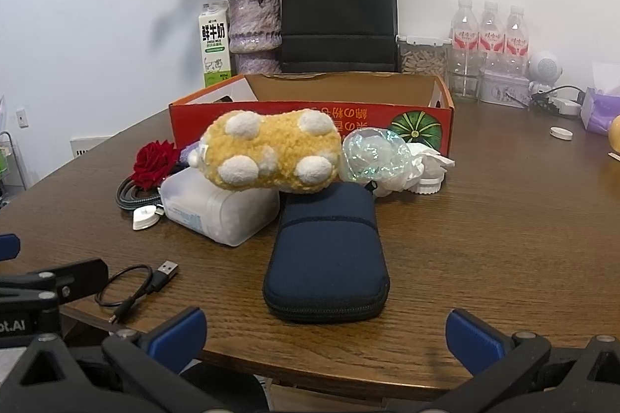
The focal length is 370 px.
What's the camera's distance to the yellow plush toy at pixel (x=272, y=151)? (Unit: cm) 24
distance from camera to the navy zip case at pixel (x=326, y=253)? (Unit: cm) 22
Roughly how long would you say the yellow plush toy at pixel (x=272, y=151) is? (Unit: cm) 10
Could you tell me the width of the yellow plush toy at pixel (x=272, y=151)? (Unit: cm) 5
